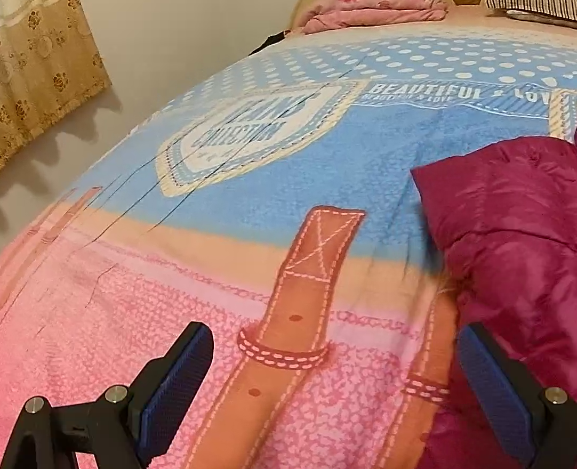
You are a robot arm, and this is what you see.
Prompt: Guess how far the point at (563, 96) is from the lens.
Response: approx. 30.2 cm

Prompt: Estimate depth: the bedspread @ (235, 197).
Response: approx. 32.1 cm

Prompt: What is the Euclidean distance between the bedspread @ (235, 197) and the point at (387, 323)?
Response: approx. 20.1 cm

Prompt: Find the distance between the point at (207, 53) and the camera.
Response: approx. 169.8 cm

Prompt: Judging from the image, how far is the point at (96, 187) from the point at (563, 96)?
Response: approx. 74.0 cm

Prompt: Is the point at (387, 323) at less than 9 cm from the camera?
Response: nope

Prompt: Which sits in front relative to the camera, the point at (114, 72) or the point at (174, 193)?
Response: the point at (174, 193)

